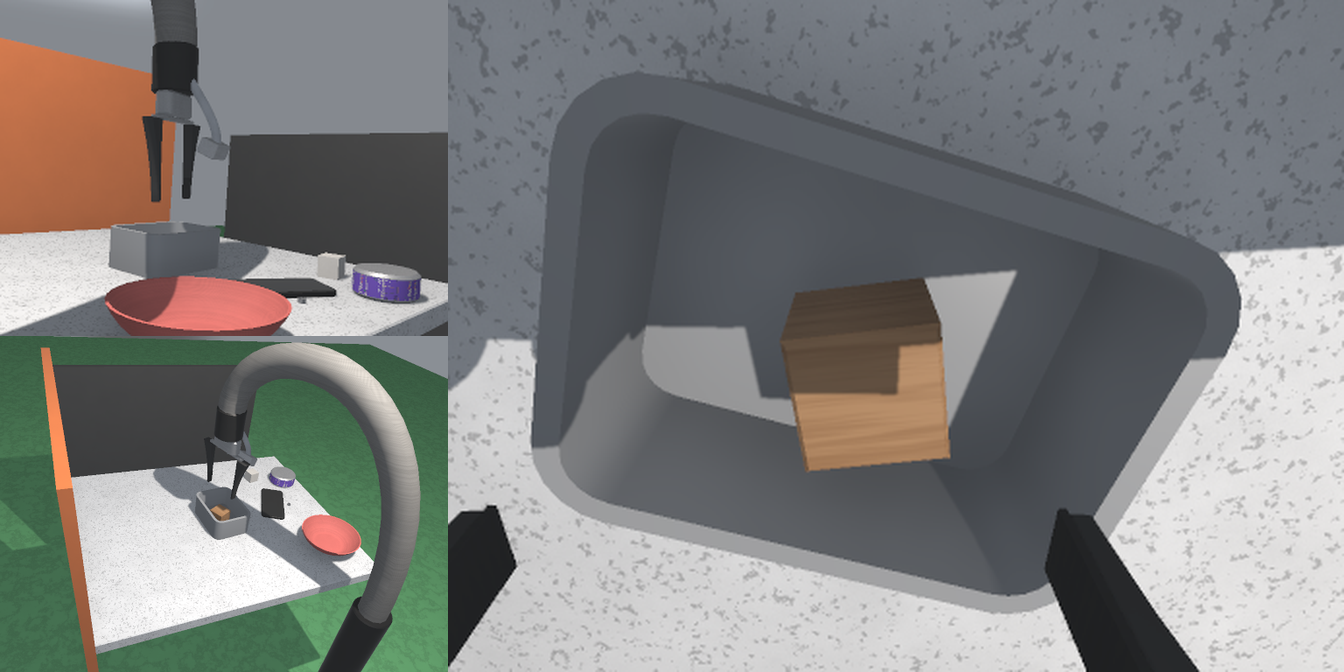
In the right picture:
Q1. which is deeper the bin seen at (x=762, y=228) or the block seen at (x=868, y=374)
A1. bin

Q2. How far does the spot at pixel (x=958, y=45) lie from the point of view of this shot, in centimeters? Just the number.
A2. 15.2

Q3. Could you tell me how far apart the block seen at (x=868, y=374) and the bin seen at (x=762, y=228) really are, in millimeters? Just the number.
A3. 60

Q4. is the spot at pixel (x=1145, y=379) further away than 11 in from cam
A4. no

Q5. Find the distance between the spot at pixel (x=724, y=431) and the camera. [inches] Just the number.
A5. 6.9

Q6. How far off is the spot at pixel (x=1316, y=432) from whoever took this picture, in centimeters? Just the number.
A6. 21.1

